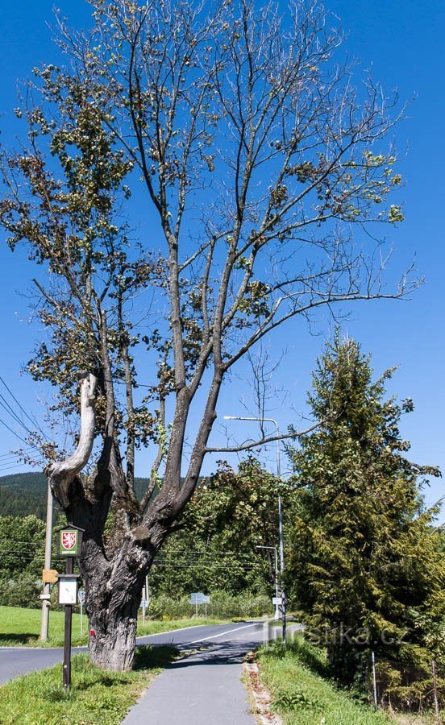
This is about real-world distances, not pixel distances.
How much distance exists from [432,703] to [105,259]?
46.2ft

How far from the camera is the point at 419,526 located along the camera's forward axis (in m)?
18.7

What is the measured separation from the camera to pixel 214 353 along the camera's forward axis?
47.1 feet

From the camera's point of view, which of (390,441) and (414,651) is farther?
(390,441)

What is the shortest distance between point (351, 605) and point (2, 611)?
43.3 m

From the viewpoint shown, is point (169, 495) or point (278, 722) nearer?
point (278, 722)

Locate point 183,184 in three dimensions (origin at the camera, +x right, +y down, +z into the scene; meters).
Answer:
(-0.93, -4.22, 15.29)

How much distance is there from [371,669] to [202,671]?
14.7ft

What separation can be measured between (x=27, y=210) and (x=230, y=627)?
118 feet

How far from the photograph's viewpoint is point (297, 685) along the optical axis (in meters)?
11.2

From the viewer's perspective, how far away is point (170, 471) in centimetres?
1348

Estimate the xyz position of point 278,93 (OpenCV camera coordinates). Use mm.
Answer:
(1205, -5802, 13859)

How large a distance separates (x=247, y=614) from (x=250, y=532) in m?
53.3

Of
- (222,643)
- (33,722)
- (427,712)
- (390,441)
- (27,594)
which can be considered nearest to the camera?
(33,722)

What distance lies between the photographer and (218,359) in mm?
14211

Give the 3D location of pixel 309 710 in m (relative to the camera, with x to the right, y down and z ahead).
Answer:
(1.20, 4.79, 8.85)

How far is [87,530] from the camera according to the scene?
13.5 meters

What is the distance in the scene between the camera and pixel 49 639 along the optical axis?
27.8m

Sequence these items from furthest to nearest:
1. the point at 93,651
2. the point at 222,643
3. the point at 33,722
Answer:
1. the point at 222,643
2. the point at 93,651
3. the point at 33,722

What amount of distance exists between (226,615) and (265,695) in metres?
56.8

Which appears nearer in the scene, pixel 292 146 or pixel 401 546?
pixel 292 146

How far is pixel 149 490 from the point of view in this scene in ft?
52.0

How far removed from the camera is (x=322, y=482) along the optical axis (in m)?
14.5
